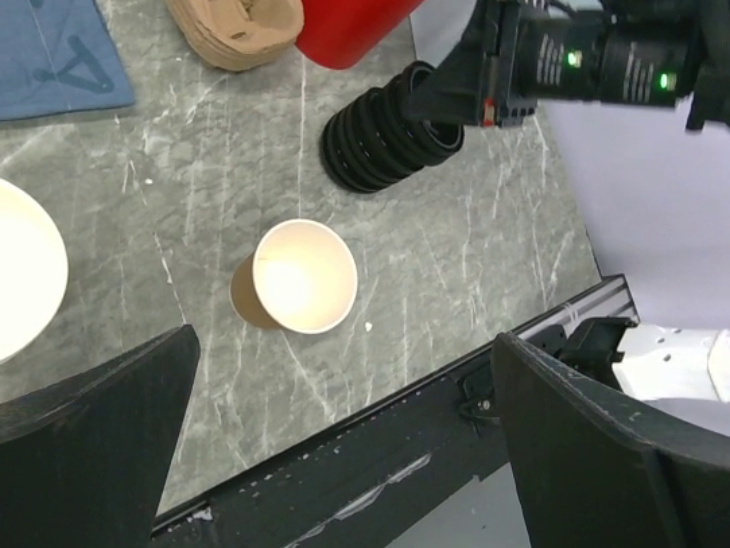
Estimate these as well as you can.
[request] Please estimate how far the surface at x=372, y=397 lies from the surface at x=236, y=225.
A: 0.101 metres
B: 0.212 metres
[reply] B
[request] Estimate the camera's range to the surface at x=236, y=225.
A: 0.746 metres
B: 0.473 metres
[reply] B
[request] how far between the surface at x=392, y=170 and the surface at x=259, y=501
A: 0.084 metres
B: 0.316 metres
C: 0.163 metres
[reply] B
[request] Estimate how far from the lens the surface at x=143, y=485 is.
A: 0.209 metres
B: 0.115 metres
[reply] B
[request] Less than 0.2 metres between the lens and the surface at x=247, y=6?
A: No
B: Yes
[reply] A
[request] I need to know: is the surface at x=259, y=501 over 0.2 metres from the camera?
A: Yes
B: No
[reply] A
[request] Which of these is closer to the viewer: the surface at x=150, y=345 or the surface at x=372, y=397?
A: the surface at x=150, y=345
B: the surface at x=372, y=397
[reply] A
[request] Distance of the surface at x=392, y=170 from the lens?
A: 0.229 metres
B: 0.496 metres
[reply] B
